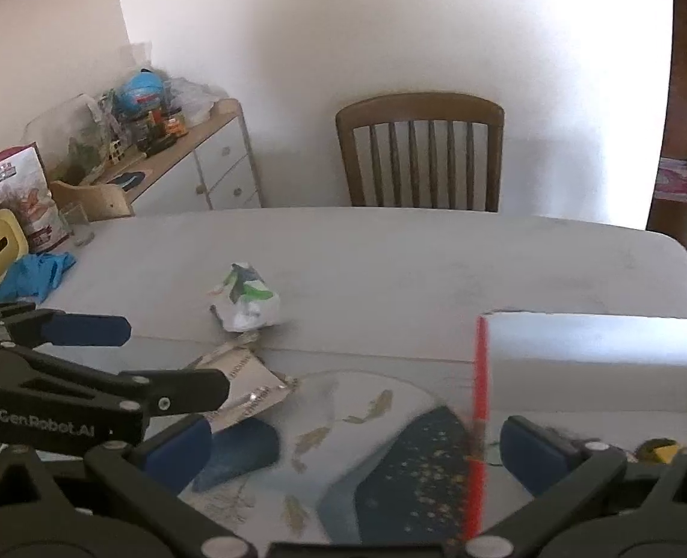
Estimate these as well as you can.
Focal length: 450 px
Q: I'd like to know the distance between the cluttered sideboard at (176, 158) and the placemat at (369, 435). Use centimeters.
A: 90.1 cm.
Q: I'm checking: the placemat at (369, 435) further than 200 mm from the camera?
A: Yes.
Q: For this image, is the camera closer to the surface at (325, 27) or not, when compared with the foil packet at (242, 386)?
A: No.
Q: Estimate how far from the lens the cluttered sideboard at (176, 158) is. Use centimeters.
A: 102.8 cm.
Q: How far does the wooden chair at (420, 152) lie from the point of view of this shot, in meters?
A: 1.241 m.
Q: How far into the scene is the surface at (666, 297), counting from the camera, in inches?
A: 17.3 in.
